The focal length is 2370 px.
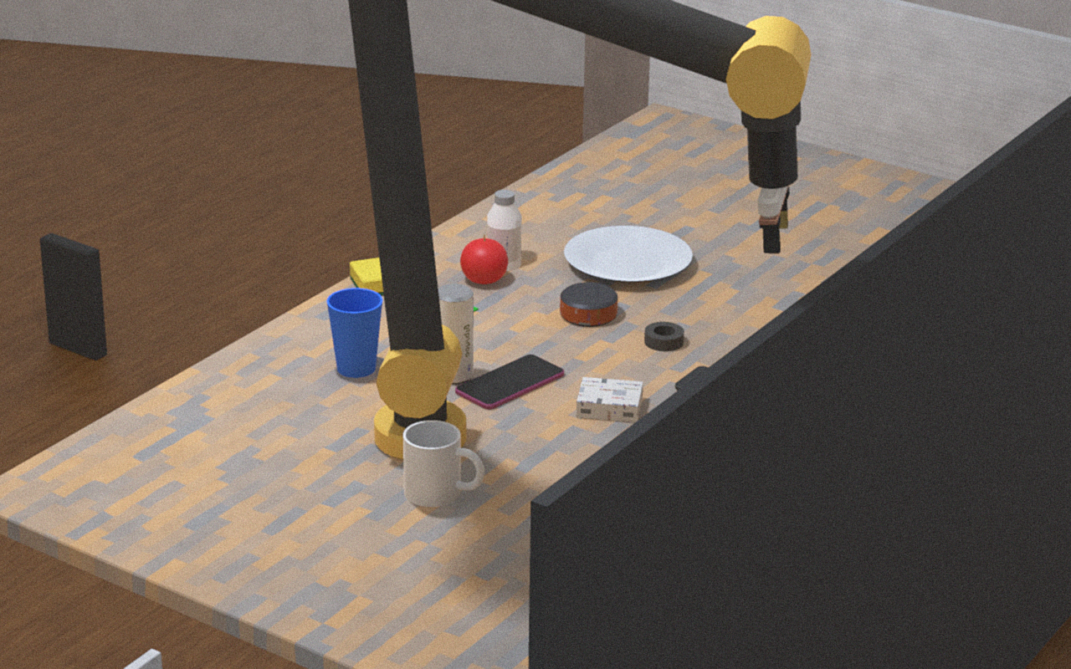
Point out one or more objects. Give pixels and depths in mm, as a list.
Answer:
- mug (435, 464): 2986 mm

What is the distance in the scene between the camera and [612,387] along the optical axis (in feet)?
10.655

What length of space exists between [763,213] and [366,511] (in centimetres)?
62.8

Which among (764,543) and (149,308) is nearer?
(764,543)

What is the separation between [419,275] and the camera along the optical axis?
3.020 m

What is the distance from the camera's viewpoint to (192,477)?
10.077 ft

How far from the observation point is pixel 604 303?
136.05 inches

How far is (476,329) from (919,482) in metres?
0.672

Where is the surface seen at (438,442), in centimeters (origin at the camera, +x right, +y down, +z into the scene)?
(-12.4, 13.9, 305.0)

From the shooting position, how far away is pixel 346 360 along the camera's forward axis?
3.303 m

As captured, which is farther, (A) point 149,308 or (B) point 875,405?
(A) point 149,308

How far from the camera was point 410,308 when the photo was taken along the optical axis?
3.036m

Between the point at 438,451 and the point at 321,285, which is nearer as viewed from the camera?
the point at 438,451

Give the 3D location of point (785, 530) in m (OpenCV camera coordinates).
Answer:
(0.311, 0.244, 2.950)

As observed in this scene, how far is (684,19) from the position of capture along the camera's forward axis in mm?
2809

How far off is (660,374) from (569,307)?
0.652 ft

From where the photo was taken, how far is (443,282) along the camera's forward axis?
141.30 inches

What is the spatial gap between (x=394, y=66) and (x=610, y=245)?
875 mm
